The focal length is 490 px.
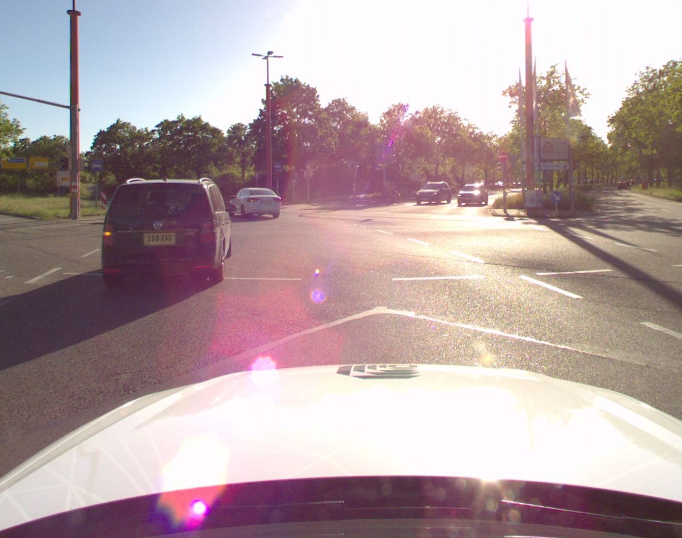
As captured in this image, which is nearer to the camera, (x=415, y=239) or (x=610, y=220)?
(x=415, y=239)

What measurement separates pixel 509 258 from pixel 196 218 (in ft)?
18.1

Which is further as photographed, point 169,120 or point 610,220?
point 169,120

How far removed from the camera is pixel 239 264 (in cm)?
932

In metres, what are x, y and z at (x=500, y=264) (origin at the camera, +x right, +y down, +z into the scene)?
(2.73, -0.08, 8.35)

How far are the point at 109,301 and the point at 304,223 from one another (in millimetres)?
12552

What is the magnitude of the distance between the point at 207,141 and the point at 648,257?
64869 millimetres

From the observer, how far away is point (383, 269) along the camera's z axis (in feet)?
27.2

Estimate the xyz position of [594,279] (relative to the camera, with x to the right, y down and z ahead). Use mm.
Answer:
(3632, 148, 6979)

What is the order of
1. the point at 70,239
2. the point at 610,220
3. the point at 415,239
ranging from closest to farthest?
the point at 415,239
the point at 70,239
the point at 610,220

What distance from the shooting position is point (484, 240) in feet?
39.4

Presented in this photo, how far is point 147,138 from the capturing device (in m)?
72.7

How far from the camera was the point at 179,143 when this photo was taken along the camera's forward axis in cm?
6570

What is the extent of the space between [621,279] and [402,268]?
10.8 feet

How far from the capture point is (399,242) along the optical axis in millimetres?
11819

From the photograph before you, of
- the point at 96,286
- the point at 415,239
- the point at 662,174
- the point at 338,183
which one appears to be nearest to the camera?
the point at 96,286

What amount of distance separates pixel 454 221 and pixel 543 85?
2521 cm

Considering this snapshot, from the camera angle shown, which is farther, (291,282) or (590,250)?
(590,250)

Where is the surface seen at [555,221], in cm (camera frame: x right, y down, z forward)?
(818, -177, 1829)

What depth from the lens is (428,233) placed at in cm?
1391

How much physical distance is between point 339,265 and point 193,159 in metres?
64.5

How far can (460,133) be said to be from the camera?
6972 cm

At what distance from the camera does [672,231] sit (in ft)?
44.4
